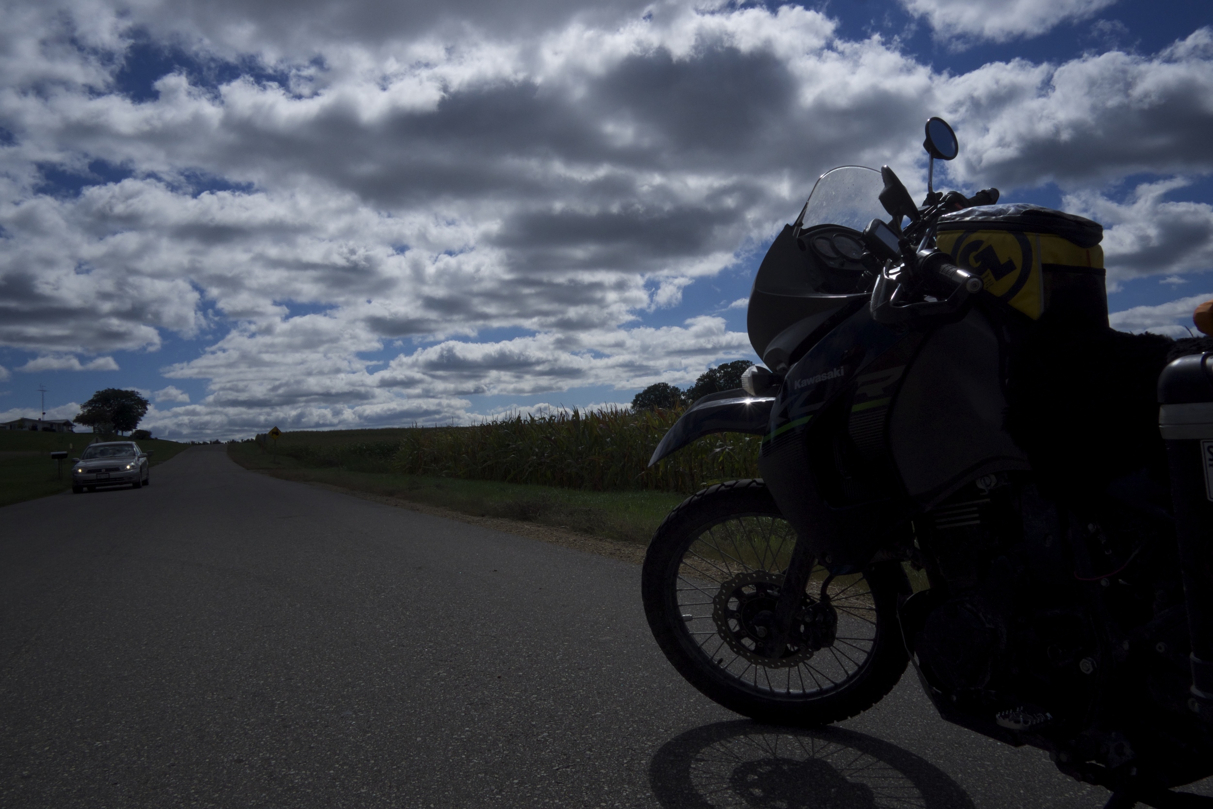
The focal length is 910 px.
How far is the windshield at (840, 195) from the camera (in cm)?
200.3
